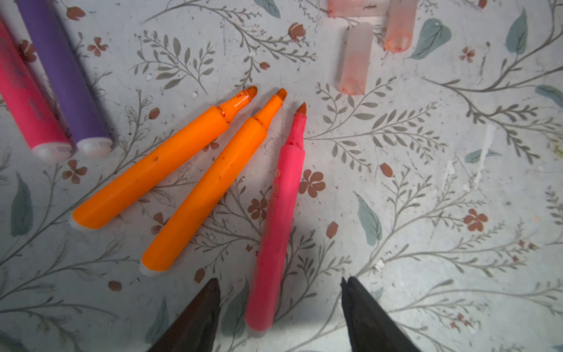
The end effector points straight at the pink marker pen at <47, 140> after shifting 0.128 m to the left and 0.055 m up.
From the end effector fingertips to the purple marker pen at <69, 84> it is 0.159 m.
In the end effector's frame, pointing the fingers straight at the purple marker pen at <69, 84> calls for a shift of 0.121 m to the left and 0.080 m up.
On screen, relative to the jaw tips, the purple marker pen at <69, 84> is higher.
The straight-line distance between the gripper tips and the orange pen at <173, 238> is 0.062 m.
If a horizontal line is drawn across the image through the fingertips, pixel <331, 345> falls below it.
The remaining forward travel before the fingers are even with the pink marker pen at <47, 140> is 0.046 m.
